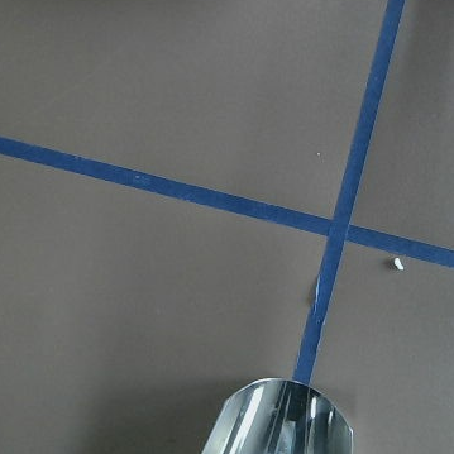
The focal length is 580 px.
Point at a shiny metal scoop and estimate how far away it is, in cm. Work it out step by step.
Pixel: (278, 449)
Edges: (206, 443), (352, 443)
Apparent size = 352 - 206 = 146 px
Actual size: about 7.8 cm
Distance from the camera = focal length * actual size / apparent size = 580 * 7.8 / 146 = 31.0 cm
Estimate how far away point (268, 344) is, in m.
0.335
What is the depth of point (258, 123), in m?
0.351
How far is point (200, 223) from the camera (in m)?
0.343
